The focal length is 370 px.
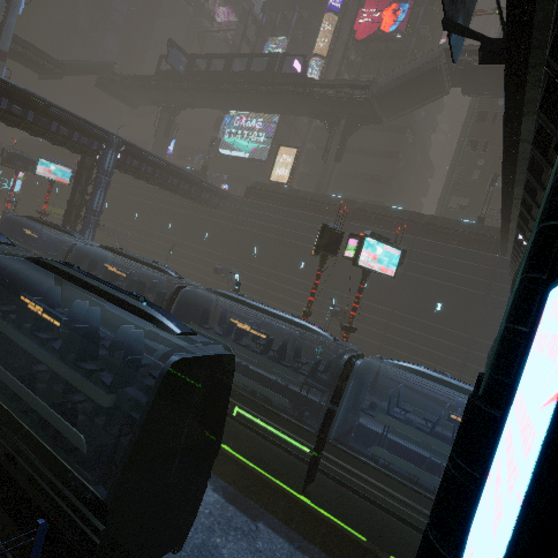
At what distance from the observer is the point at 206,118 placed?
208 feet

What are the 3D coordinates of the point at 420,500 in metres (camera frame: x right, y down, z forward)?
(3.96, 6.19, 9.92)

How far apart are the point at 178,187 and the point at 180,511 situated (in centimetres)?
2922

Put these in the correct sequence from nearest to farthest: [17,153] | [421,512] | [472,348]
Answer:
[421,512] < [472,348] < [17,153]

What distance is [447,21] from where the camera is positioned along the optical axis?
749 centimetres

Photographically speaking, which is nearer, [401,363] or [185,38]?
[401,363]

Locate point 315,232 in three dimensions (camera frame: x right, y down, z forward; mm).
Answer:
(3347, -4139, 32707)

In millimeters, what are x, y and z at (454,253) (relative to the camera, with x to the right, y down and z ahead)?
(13066, -1912, 26363)

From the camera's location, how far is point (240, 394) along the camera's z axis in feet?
44.3

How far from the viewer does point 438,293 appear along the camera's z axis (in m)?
26.8

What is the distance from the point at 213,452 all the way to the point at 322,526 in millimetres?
6379

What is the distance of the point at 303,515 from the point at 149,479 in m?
7.73

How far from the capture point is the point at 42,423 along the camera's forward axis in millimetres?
8747

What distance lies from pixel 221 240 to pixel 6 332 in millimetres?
29608

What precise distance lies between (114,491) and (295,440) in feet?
22.2

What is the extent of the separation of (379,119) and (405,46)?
12618mm

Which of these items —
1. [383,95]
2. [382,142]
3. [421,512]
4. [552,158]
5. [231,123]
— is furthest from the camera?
[231,123]

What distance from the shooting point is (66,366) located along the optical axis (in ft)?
26.5

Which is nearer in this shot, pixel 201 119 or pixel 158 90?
pixel 158 90

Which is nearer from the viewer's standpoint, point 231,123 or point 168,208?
point 168,208

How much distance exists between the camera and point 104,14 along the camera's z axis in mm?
76732

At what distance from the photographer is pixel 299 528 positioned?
39.0ft

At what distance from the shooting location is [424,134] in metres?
50.2
